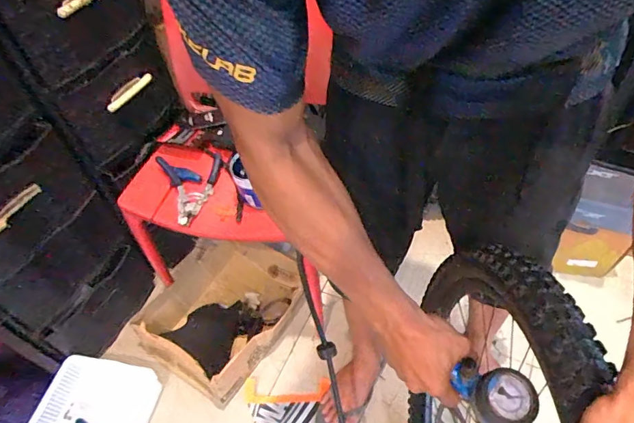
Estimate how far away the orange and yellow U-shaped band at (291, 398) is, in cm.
109.8
